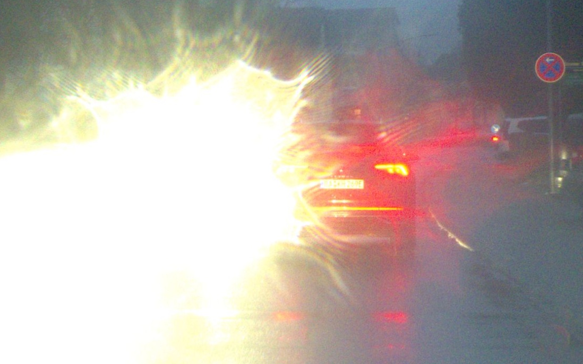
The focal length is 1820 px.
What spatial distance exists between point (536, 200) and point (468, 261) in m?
16.2

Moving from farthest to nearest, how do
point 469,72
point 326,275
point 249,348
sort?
point 469,72 → point 326,275 → point 249,348

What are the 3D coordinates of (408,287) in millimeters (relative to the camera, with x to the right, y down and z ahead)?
(1347, 1201, 20899)

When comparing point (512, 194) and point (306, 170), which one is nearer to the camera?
point (306, 170)

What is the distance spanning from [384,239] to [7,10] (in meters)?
29.0

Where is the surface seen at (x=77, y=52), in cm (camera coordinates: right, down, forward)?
(-566, -341, 4845)

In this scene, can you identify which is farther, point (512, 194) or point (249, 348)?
point (512, 194)

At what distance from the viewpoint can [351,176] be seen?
21053 millimetres

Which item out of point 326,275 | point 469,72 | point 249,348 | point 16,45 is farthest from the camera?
point 16,45

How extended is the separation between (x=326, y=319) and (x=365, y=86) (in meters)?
2.72

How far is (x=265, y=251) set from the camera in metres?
21.1

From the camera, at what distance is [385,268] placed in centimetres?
2099

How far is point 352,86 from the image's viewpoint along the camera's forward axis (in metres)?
20.8

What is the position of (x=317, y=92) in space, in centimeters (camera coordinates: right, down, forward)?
(30, -102, 2092)

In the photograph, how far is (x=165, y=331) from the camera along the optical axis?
1360 centimetres

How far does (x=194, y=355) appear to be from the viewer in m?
12.3

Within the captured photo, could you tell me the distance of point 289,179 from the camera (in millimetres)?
21086

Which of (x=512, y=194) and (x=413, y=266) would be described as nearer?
(x=413, y=266)

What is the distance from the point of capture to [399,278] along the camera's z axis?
20952mm

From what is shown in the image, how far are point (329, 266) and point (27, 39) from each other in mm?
25921

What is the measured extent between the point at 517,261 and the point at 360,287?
242 centimetres

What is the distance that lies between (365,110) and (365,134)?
38 cm

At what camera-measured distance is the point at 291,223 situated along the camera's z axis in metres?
21.1
